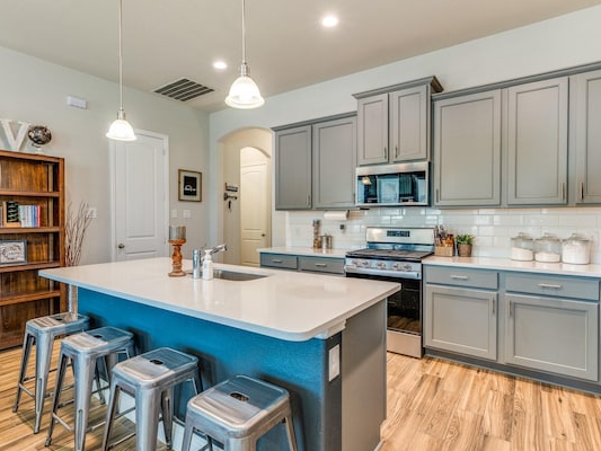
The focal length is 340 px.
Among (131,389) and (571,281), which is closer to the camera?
(131,389)

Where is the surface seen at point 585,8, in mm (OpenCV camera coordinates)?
(2313, -1765, 2881)

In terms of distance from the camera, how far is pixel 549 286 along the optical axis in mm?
2572

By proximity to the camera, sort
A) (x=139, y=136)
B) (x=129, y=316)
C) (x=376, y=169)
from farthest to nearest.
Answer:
(x=139, y=136)
(x=376, y=169)
(x=129, y=316)

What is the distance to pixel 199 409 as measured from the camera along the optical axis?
1275 mm

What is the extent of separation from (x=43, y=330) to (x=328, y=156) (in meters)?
3.06

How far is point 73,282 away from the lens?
6.61ft

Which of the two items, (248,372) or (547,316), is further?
(547,316)

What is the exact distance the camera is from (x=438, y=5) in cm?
275

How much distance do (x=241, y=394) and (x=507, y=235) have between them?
9.47 feet

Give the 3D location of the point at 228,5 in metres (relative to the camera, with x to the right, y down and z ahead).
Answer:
(-0.57, -1.74, 2.69)

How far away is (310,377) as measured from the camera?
1.43m

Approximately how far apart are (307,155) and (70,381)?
316 centimetres

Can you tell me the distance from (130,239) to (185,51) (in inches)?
94.0

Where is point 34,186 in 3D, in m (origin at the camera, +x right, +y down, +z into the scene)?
(-2.75, -0.40, 3.44)

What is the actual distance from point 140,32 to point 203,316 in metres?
2.87

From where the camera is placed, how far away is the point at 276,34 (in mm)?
3126

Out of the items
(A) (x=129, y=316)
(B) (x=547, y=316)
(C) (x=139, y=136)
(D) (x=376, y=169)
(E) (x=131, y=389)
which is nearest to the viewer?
(E) (x=131, y=389)

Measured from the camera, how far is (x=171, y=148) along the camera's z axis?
15.9ft

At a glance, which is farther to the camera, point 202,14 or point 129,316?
point 202,14

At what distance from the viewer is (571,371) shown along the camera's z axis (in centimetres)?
253

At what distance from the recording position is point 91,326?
2.41m

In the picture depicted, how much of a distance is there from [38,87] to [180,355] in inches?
139
